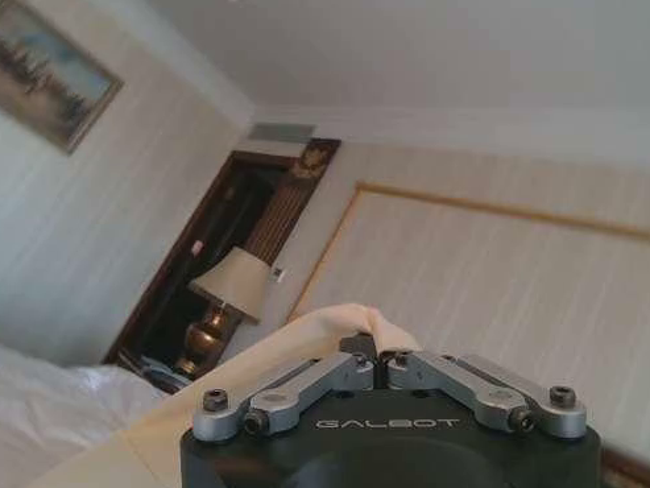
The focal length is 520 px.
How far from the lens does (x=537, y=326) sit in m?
2.012

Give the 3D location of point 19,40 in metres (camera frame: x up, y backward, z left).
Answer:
(1.218, -3.109, 1.824)

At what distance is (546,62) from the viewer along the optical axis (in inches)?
85.74

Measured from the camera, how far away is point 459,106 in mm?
2803

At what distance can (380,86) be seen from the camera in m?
3.008

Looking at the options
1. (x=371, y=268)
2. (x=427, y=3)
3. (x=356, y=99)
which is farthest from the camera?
(x=356, y=99)

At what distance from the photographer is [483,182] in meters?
2.515

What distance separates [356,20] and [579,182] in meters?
1.310

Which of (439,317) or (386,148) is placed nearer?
(439,317)

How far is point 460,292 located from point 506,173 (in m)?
0.638

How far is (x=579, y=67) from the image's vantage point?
6.922 feet

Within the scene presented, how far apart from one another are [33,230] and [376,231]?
7.325 ft

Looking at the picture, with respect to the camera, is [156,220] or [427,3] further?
[156,220]

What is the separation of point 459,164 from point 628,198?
84.6 cm

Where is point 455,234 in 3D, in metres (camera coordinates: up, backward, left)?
(0.047, -2.457, -0.624)

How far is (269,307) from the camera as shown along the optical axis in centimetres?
300.1

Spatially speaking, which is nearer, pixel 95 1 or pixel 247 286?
pixel 247 286

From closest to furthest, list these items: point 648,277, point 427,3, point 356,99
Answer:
point 648,277
point 427,3
point 356,99

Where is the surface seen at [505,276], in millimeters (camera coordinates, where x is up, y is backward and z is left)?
(-138, -2196, -773)

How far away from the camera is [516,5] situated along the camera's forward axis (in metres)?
1.965

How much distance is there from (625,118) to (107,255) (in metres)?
3.298

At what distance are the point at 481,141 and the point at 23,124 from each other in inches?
107.60

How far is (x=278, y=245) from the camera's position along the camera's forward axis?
10.550 ft
